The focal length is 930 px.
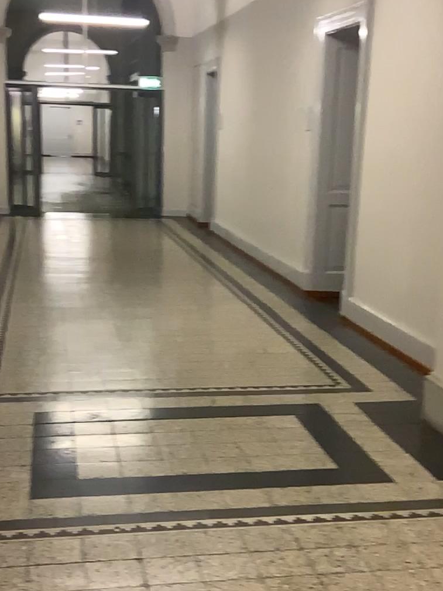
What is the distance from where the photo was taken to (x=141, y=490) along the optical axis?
394 cm

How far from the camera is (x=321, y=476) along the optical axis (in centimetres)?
413

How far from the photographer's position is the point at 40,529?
3519mm

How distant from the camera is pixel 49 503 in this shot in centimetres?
377

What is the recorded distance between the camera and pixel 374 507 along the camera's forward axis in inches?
150

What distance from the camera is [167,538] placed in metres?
3.49
